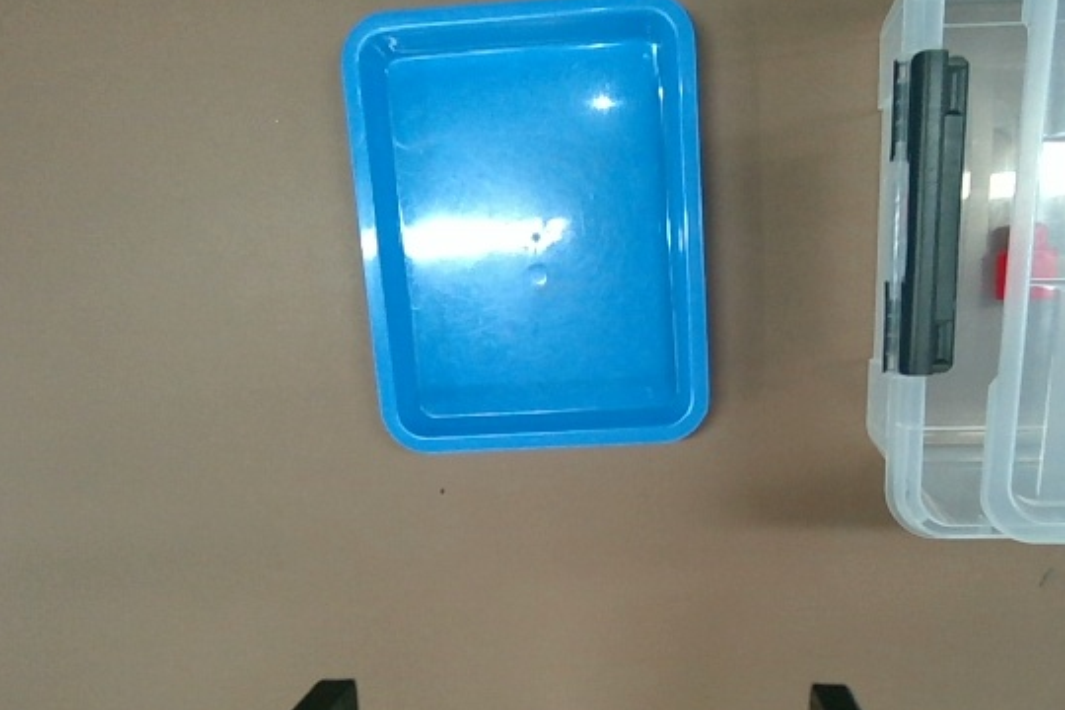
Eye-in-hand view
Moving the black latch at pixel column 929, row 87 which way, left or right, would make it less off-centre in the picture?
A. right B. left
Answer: B.
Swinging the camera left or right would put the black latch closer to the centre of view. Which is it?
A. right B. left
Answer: A.
